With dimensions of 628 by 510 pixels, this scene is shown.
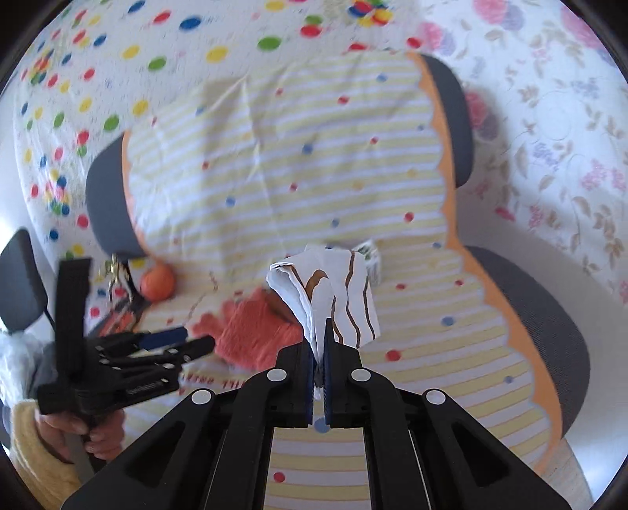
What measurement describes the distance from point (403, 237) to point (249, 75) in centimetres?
37.6

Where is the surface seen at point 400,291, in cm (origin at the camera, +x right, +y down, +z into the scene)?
(11.1, 3.1, 30.6)

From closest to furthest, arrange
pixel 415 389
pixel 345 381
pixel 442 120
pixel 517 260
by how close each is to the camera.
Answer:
pixel 345 381, pixel 415 389, pixel 442 120, pixel 517 260

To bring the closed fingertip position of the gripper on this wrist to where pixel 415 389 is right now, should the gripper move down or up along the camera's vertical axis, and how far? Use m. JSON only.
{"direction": "down", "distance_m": 0.074}

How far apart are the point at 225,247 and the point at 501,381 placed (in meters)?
0.421

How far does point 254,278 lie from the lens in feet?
1.340

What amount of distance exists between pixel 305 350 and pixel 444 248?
0.347 meters

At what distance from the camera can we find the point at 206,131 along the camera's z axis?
0.978 feet

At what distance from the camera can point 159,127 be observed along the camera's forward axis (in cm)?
30.5

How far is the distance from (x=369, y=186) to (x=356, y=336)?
276mm

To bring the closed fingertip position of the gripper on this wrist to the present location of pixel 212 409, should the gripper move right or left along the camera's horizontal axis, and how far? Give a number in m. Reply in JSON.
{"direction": "left", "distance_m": 0.034}

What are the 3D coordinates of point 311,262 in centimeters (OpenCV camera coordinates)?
(-0.3, -0.3, 13.4)

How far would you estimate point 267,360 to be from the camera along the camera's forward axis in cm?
22.7

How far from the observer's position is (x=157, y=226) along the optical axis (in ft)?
1.209

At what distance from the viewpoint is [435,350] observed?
215 millimetres

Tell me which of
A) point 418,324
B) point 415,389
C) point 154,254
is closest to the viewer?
point 415,389

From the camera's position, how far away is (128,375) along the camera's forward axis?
113 mm

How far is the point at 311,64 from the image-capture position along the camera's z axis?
28.7 cm

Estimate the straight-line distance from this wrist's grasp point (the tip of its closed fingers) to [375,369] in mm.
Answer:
120

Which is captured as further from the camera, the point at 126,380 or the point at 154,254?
the point at 154,254

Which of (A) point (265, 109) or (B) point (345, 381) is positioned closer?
(B) point (345, 381)

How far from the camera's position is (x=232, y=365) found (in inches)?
9.43

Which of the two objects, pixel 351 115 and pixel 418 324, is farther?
pixel 351 115

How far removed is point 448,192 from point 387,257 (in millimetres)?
152

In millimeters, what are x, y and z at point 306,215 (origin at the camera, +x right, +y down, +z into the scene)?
(-15, -80, 363)

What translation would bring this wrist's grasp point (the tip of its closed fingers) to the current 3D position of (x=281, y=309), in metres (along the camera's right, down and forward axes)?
(-0.041, 0.011, 0.140)

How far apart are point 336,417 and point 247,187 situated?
33.3cm
